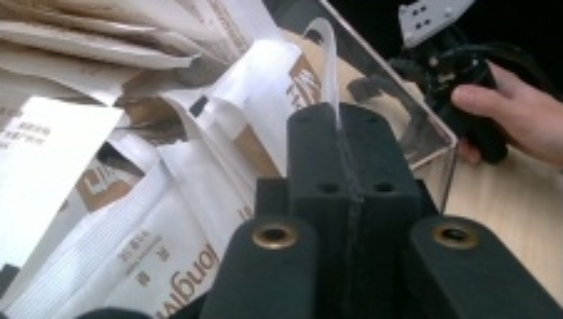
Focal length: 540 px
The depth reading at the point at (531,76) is 18 in.
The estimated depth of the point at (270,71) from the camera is 6 in.
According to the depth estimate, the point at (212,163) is 6 in from the camera.
